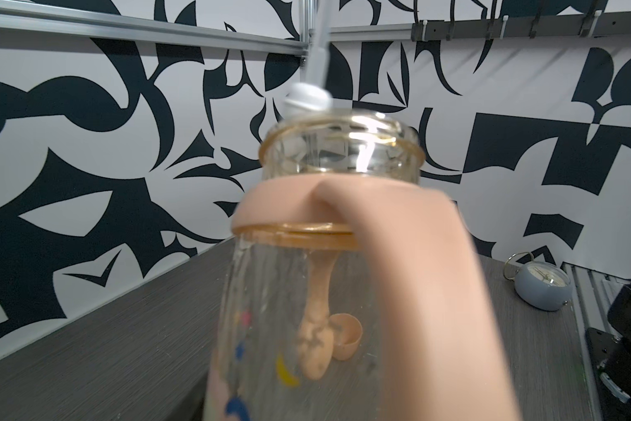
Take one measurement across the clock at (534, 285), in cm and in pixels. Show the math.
Physical span ≈ 8.5 cm
Opposite edges: (526, 301), (547, 262)
Apparent span = √((547 - 526)² + (301 - 262)²) = 44 px
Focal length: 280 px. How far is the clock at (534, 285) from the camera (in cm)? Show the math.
Distance from the camera = focal length × physical span / apparent span = 280 × 8.5 / 44 = 54.1 cm
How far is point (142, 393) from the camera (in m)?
0.357
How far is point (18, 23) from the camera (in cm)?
34.3
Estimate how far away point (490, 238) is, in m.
0.723
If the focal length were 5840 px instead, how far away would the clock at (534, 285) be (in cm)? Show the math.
Distance from the camera = focal length × physical span / apparent span = 5840 × 8.5 / 44 = 1128.2 cm
